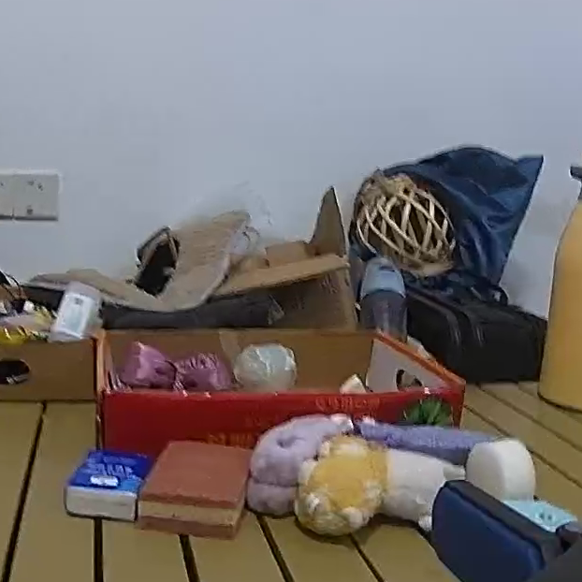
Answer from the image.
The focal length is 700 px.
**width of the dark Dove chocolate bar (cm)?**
Not in the image

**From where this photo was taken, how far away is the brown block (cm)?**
~47.6 centimeters

